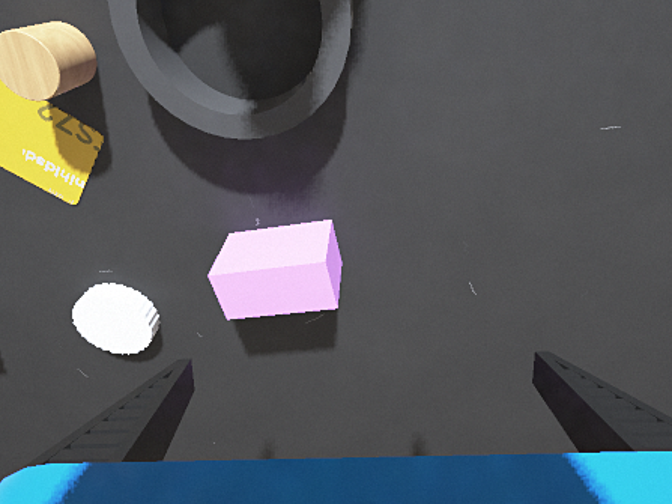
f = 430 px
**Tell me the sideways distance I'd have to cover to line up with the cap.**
left by 15.2 centimetres

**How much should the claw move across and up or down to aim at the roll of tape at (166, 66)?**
left by 8.4 centimetres, up by 9.7 centimetres

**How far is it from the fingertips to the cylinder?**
about 18.1 centimetres

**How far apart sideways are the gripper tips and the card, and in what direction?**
left by 17.9 centimetres

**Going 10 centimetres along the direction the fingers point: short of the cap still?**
yes

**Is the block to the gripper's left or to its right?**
left

